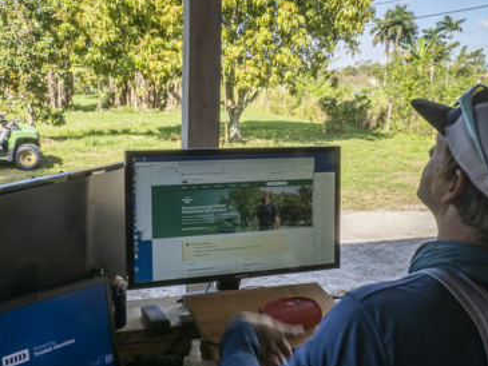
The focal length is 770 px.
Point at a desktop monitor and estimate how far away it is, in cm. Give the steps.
Position in the image: (225, 214)
Edges: (126, 222), (337, 203)
Apparent size = √((337 − 126)² + (222 − 203)²) = 212 px
Real size ≈ 53.1 cm
Distance = focal length × real size ÷ apparent size = 770 × 53.1 ÷ 212 = 192.9 cm
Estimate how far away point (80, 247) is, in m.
1.758
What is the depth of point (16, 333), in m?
1.546
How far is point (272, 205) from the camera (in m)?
1.965
